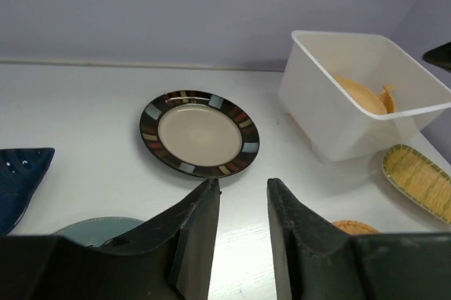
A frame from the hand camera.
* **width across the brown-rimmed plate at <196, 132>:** 22 cm
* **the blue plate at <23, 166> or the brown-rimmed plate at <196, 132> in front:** the blue plate
